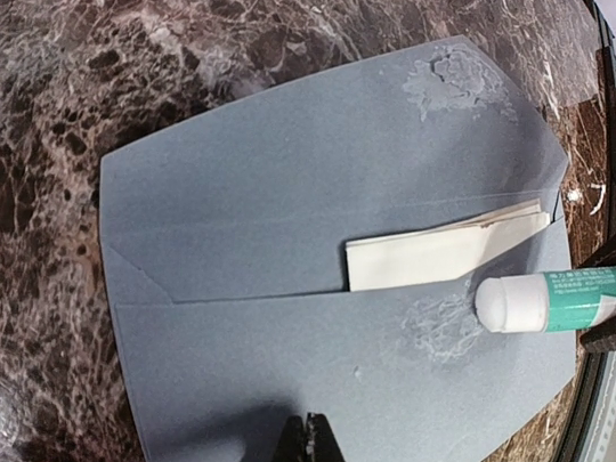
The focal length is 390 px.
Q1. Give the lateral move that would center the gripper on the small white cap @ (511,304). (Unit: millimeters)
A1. Right by 73 mm

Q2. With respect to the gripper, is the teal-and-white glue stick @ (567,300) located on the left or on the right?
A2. Right

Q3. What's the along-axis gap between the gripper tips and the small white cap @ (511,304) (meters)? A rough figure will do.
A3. Approximately 0.04 m

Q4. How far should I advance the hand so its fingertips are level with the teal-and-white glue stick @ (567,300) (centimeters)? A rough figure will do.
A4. Approximately 3 cm

